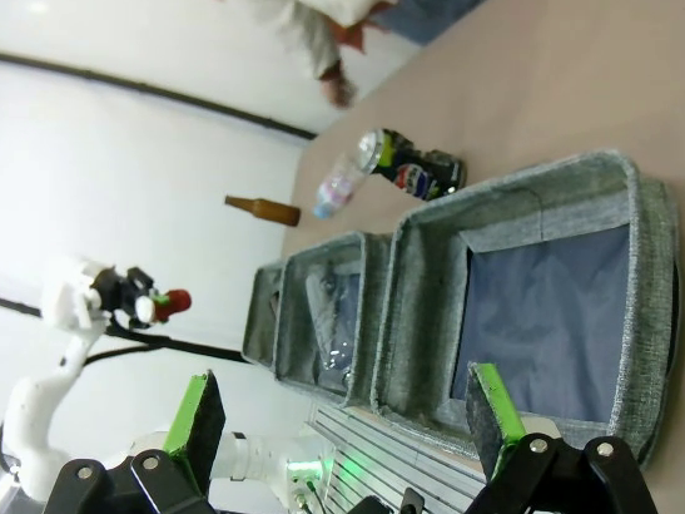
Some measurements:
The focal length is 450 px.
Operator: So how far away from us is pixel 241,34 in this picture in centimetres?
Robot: approx. 148 centimeters
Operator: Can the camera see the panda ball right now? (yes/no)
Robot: no
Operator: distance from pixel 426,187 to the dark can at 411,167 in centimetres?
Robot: approx. 3 centimeters
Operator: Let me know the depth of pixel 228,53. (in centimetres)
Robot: approx. 157 centimeters
